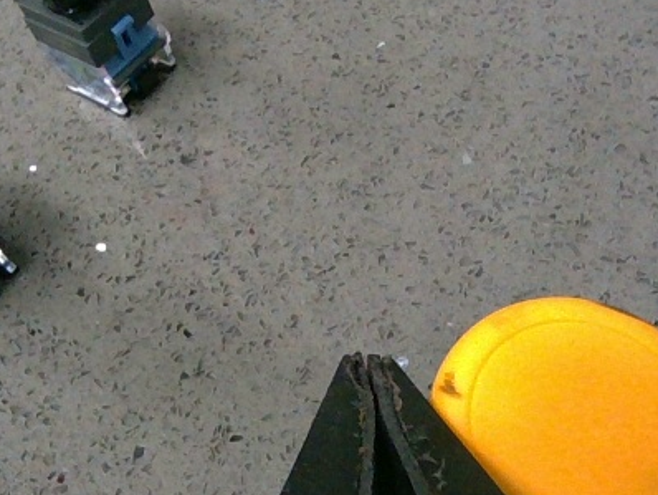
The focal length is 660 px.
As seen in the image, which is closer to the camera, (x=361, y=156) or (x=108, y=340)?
(x=108, y=340)

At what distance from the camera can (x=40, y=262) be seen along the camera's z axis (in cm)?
19.8

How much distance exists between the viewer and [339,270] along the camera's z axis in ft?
0.616

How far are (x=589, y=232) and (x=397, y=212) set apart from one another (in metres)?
0.053

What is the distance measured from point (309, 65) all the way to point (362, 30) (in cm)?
2.4

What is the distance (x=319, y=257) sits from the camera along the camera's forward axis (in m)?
0.191

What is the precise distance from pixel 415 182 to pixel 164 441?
10.2 centimetres

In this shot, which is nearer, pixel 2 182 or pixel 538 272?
pixel 538 272

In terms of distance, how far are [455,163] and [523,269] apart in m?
0.040

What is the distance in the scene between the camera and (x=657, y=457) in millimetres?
82

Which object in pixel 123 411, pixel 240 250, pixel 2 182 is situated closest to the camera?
pixel 123 411

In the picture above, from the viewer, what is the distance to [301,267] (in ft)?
0.622

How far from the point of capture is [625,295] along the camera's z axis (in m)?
0.175

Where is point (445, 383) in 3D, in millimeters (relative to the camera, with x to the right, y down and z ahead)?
(16, 18, 91)

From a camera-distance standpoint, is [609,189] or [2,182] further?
[2,182]

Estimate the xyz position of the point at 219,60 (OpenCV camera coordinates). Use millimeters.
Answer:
(-40, -68, 235)

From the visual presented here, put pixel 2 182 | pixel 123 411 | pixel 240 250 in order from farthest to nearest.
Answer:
1. pixel 2 182
2. pixel 240 250
3. pixel 123 411

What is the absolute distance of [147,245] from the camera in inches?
7.77

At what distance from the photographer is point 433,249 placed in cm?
18.8

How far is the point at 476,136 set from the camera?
0.673ft

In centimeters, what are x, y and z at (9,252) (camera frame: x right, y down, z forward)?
(-10.0, 0.2, 20.0)

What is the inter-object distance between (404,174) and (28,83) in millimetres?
146

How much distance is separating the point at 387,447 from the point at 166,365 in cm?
11.0
